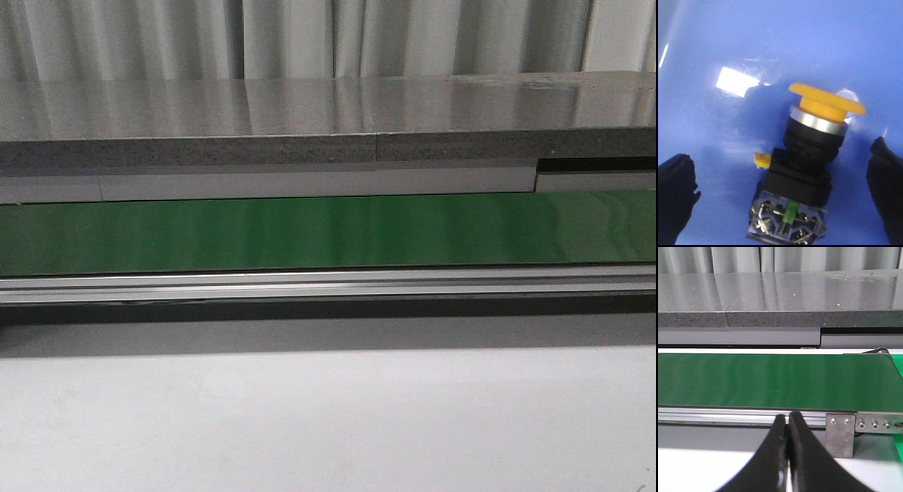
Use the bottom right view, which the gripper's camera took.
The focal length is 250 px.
Which is closer: the green conveyor belt seen at column 752, row 379, pixel column 693, row 344?
A: pixel column 693, row 344
B: the green conveyor belt seen at column 752, row 379

B

Which is closer: pixel column 697, row 448, pixel column 893, row 312?
A: pixel column 893, row 312
B: pixel column 697, row 448

B

Which is closer: pixel column 758, row 276, pixel column 880, row 380?
A: pixel column 880, row 380
B: pixel column 758, row 276

A

Which is closer: pixel column 769, row 467, pixel column 734, row 438?
A: pixel column 769, row 467
B: pixel column 734, row 438

A

I need the actual distance from the green conveyor belt seen at column 752, row 379 to pixel column 734, row 438, not the on-screen one.
A: 257 millimetres
B: 150 millimetres
C: 87 millimetres
D: 440 millimetres

C

